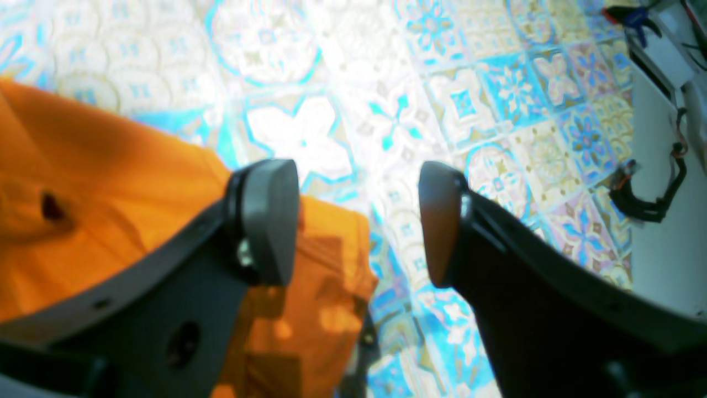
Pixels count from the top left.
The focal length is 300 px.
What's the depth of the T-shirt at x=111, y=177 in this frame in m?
0.170 m

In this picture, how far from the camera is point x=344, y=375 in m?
0.200 m

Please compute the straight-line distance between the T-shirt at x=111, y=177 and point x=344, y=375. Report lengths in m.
0.186 m

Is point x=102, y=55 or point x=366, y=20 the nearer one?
Point x=102, y=55

